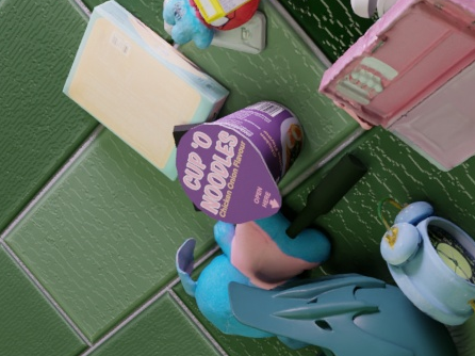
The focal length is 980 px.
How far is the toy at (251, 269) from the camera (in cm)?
121.7
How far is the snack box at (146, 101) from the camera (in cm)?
121.7
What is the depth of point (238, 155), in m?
1.058
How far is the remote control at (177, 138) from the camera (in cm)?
120.1
